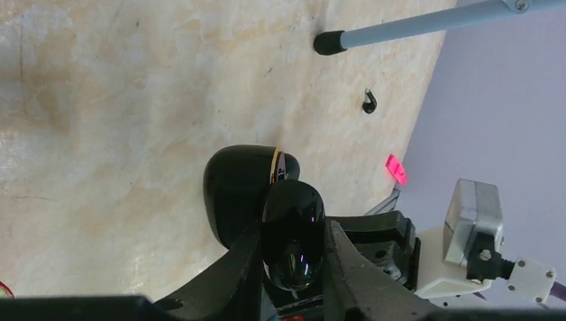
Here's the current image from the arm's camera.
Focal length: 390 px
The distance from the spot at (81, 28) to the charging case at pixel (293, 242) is 0.127 m.
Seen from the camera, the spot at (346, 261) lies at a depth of 0.104 m.
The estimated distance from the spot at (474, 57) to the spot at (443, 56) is 0.059 m.
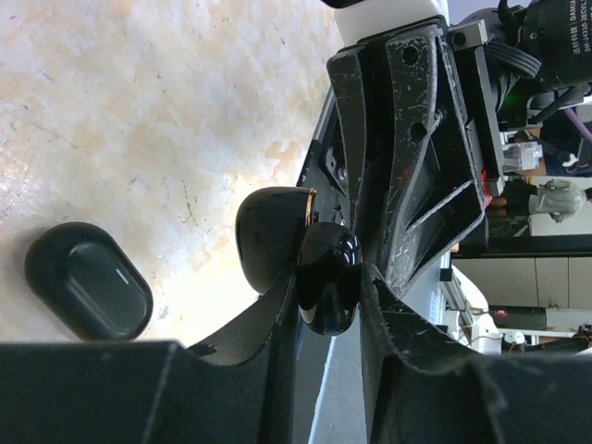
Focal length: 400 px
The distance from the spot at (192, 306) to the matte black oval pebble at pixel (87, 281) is 0.090 m.
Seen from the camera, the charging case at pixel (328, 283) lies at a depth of 0.128 m.
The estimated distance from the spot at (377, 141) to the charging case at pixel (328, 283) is 0.098 m.
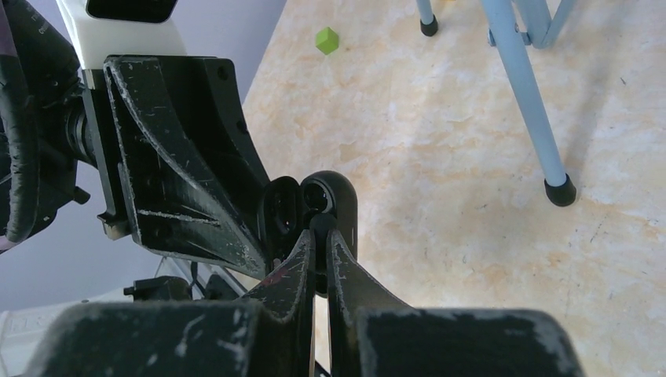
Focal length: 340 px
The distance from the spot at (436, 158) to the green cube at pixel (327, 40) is 0.272 m.
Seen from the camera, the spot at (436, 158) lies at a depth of 0.360 m.
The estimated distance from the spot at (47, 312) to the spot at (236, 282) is 0.234 m.
